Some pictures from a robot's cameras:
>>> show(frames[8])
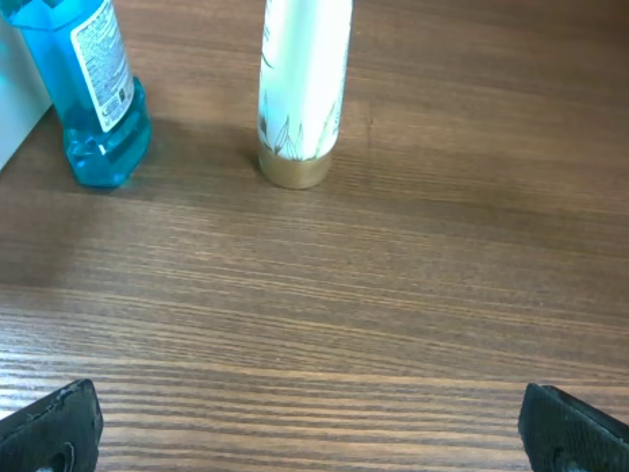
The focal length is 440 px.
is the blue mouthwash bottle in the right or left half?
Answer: left
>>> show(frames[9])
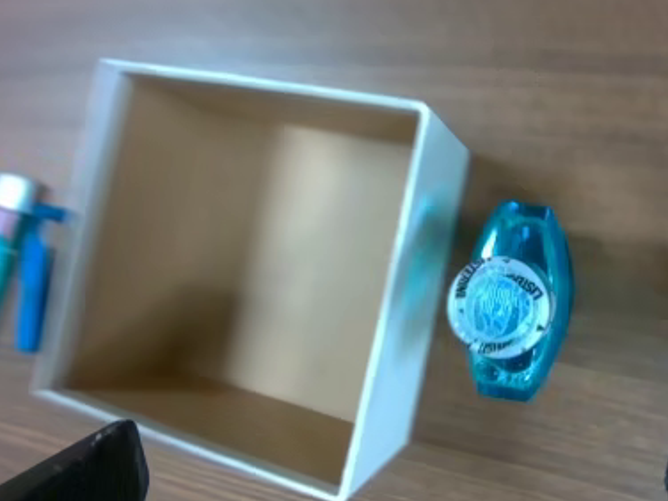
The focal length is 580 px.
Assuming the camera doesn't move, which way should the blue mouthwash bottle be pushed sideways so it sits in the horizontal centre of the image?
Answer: left
